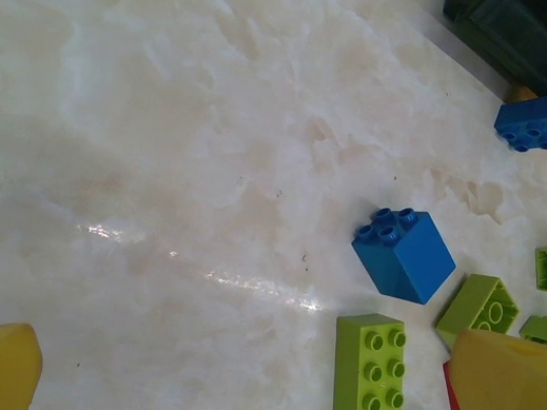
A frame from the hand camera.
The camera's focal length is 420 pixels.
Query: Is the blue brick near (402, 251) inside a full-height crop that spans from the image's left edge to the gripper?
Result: No
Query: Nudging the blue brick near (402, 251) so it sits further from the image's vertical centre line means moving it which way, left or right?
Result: Right
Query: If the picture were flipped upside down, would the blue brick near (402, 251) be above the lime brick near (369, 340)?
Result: No
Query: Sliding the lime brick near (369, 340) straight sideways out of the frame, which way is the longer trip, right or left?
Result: Left
